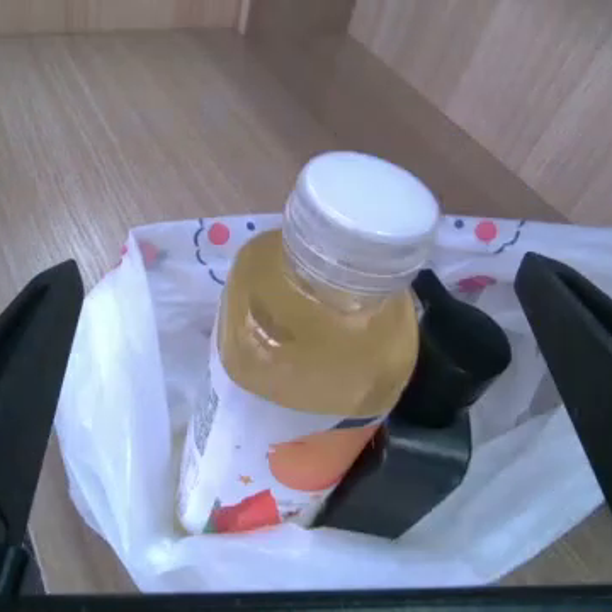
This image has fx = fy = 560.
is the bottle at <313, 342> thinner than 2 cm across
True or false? False.
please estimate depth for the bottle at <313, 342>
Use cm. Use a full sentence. The bottle at <313, 342> lies at roughly 15.2 cm from the camera.
